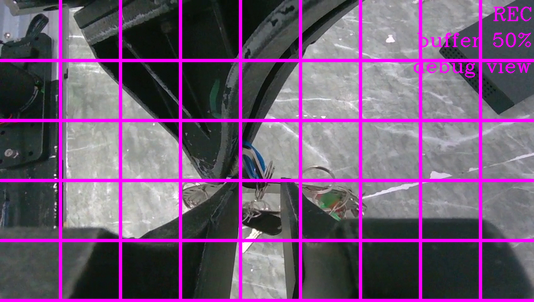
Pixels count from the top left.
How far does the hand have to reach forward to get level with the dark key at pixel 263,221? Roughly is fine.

Only counting the approach direction, the dark key at pixel 263,221 is forward of the fingertip plane by 4cm.

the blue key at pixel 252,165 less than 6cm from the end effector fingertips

Yes

